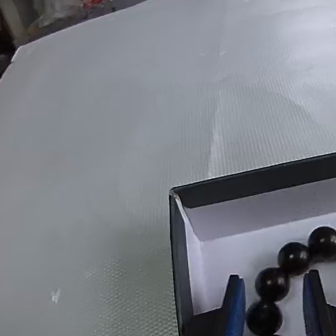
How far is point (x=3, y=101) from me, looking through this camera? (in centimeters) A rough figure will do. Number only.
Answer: 35
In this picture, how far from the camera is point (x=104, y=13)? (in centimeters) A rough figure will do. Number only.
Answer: 100
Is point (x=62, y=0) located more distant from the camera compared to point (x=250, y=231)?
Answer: Yes
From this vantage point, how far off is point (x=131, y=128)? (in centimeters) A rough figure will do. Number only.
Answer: 24
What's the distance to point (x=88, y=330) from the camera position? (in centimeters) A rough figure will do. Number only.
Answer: 15
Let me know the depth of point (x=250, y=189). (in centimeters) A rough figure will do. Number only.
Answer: 14
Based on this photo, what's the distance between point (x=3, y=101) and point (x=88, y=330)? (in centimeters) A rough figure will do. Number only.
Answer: 28
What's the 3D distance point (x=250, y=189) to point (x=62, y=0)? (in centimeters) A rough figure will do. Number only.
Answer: 96
